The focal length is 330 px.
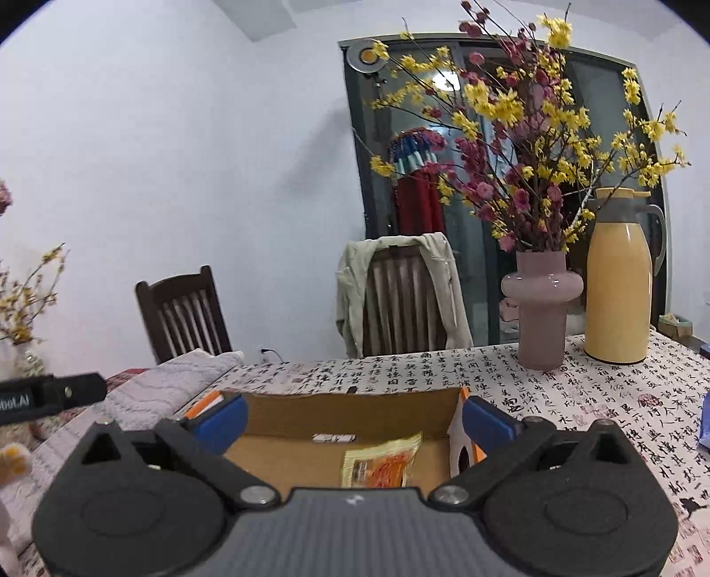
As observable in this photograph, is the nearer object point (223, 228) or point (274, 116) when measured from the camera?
point (223, 228)

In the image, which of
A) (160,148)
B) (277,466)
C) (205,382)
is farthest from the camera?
(160,148)

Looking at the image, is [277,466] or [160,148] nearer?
[277,466]

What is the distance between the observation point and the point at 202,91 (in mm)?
1143

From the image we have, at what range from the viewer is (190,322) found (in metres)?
1.086

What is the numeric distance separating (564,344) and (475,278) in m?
1.681

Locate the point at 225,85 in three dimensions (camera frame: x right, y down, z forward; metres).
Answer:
(-0.707, -1.269, 1.352)

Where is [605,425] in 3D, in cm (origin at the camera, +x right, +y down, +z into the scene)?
(7.1, 3.0, 7.0)

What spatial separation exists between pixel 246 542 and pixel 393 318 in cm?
138.1

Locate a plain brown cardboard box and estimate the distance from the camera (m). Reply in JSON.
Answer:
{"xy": [351, 415], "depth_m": 0.392}

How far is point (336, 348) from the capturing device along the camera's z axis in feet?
6.604

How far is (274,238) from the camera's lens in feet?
5.984

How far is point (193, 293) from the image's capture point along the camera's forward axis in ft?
3.706

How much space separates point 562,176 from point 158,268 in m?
1.137

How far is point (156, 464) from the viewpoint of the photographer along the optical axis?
0.075 meters

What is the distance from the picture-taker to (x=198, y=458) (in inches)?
2.60

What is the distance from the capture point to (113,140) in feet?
2.309

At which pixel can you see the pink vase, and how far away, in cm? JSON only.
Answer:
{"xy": [542, 306], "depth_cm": 48.3}

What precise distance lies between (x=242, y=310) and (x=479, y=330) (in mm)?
1520

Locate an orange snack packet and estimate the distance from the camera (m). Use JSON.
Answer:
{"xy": [382, 464], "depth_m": 0.326}
